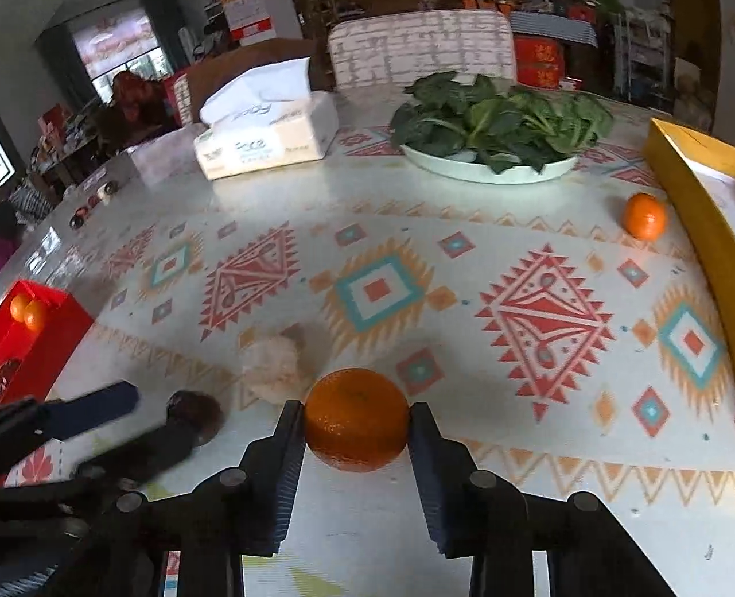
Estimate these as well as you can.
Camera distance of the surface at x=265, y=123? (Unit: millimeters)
304 millimeters.
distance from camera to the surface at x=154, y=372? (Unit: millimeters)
185 millimeters.
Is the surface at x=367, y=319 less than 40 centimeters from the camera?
Yep.
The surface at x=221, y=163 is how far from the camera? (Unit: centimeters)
33.6 centimeters.
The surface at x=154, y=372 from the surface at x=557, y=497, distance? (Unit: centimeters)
22.2 centimeters.
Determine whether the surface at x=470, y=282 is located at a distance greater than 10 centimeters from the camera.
Yep.
